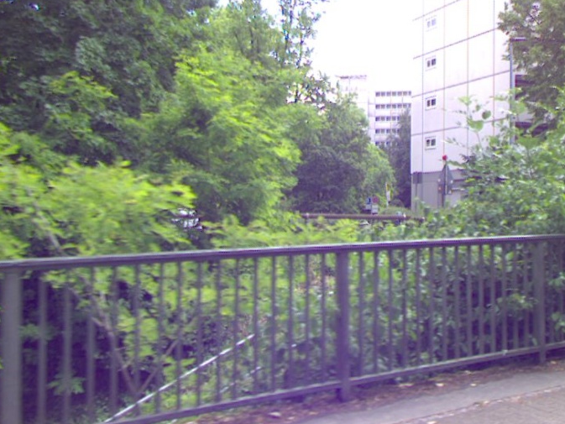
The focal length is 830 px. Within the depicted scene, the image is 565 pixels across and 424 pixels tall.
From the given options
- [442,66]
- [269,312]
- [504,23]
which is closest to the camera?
[269,312]

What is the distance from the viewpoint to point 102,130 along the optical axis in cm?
1405

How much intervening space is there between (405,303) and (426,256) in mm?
628

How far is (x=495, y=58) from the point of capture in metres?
48.2

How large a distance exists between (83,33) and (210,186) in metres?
3.80

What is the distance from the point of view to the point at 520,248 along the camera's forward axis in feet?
24.3

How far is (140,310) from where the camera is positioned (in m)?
12.7

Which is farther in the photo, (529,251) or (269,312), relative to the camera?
(269,312)

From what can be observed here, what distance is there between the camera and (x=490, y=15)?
48710 millimetres

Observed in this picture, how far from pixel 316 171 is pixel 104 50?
6278 centimetres

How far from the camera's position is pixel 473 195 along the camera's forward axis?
26.8ft

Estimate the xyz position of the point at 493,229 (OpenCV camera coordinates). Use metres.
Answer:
(1.77, 0.14, 6.89)

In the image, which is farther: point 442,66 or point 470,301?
point 442,66

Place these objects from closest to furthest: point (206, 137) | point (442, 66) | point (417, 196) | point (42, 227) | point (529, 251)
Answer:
1. point (42, 227)
2. point (529, 251)
3. point (417, 196)
4. point (206, 137)
5. point (442, 66)

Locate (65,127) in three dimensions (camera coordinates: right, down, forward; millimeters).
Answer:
(-3603, -1371, 14078)

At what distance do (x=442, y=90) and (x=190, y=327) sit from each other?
143ft

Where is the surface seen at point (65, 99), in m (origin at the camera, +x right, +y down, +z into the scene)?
(-3.50, -1.78, 13.75)

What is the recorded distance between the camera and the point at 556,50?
38.3 m

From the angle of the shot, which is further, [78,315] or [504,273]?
[78,315]

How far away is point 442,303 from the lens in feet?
22.5

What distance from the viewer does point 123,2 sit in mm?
16116

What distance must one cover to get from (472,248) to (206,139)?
7.63m

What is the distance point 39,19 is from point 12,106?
1.64 m
